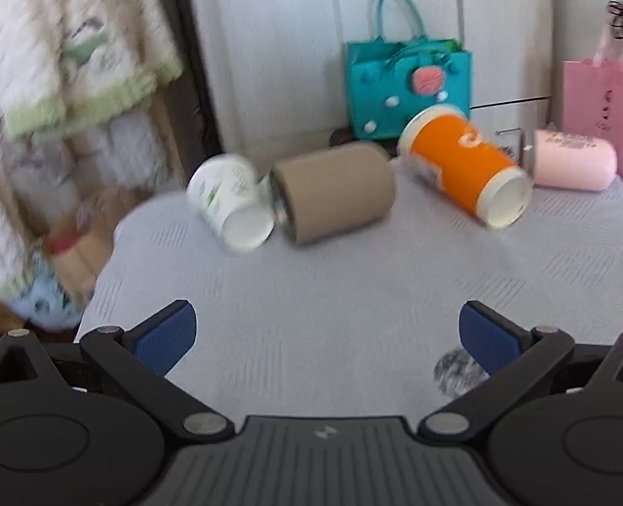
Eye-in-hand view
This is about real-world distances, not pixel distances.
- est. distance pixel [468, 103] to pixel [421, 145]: 606 millimetres
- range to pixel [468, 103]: 886 millimetres
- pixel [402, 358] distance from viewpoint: 262 millimetres
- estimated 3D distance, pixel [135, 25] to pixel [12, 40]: 385 millimetres
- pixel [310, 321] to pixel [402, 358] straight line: 76 millimetres
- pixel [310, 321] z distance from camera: 303 millimetres
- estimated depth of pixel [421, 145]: 398 millimetres
